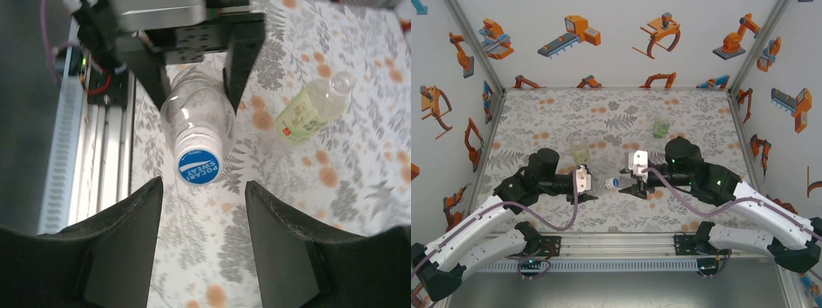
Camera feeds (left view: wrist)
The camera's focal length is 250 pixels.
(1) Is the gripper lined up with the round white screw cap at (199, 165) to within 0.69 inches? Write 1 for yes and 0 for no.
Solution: 1
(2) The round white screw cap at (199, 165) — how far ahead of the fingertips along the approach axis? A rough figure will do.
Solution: 1 centimetre
